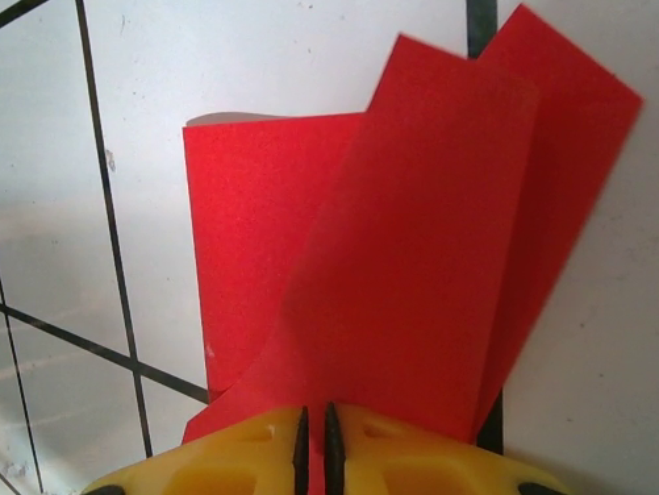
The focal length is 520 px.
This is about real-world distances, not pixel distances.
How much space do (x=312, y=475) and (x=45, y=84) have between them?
0.408 ft

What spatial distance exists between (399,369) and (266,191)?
3.8 cm

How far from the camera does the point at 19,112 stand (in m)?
0.156

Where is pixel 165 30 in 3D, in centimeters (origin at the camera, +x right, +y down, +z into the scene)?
(-3.3, -4.4, 10.3)

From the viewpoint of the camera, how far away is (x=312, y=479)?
97 millimetres

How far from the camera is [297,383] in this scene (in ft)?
0.310

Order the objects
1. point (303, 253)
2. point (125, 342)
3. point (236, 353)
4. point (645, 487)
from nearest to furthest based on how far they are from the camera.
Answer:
point (645, 487)
point (303, 253)
point (236, 353)
point (125, 342)

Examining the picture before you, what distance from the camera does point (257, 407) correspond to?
4.05 inches

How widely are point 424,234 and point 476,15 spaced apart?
29mm

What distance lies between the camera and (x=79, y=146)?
13.5 cm

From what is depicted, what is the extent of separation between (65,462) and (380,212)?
181 millimetres

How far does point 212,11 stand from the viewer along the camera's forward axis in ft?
0.304

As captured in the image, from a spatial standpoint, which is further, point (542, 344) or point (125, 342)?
point (125, 342)

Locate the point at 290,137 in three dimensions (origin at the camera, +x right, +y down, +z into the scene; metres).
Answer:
(-0.007, -0.018, 0.086)

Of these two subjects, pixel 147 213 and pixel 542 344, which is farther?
pixel 147 213

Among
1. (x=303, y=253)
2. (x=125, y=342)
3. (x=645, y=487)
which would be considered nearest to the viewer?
(x=645, y=487)

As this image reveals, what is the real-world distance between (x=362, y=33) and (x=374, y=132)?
0.014 meters

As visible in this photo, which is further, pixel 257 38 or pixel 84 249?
pixel 84 249

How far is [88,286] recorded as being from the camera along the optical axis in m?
0.149

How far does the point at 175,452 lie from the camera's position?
72 millimetres

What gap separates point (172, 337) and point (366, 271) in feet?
0.213

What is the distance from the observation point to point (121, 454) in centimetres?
15.8

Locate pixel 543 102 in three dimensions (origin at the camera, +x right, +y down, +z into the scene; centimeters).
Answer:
(2.5, -1.7, 6.1)
